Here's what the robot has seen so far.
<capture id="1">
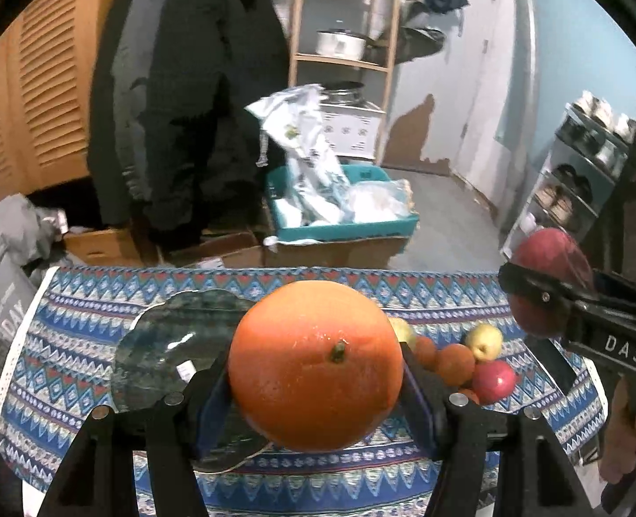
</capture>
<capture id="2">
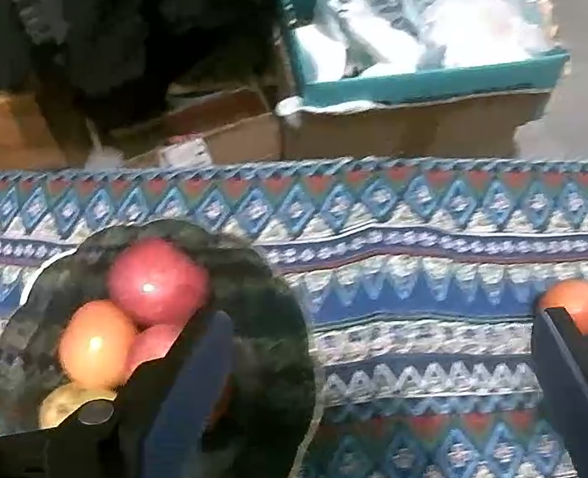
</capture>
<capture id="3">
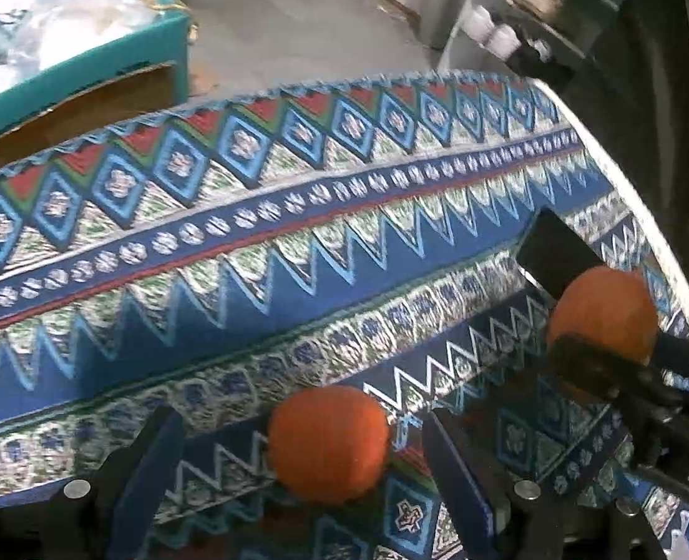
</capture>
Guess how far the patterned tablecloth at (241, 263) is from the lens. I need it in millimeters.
180
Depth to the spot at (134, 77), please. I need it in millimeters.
317
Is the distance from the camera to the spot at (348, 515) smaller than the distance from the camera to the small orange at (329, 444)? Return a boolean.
False
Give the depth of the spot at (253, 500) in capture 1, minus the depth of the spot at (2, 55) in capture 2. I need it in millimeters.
-376
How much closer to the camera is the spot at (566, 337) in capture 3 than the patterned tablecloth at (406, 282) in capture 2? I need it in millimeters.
213
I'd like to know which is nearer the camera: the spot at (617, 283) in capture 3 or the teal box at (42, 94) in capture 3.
spot at (617, 283) in capture 3
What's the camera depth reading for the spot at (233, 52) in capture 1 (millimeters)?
443
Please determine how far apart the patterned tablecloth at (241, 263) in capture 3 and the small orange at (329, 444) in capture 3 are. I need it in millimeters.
98
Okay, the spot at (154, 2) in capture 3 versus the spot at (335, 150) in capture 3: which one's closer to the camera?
spot at (335, 150) in capture 3
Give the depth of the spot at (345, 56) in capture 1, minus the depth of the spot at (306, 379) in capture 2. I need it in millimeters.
336
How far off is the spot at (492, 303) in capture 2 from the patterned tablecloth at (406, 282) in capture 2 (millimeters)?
70
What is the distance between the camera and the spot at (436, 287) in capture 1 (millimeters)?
442
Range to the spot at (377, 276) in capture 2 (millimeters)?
352
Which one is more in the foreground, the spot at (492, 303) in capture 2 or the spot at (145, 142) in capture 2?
spot at (492, 303) in capture 2
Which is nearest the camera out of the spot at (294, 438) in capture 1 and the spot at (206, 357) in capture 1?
spot at (294, 438) in capture 1
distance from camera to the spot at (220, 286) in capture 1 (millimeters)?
402
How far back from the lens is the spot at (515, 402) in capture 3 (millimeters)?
188
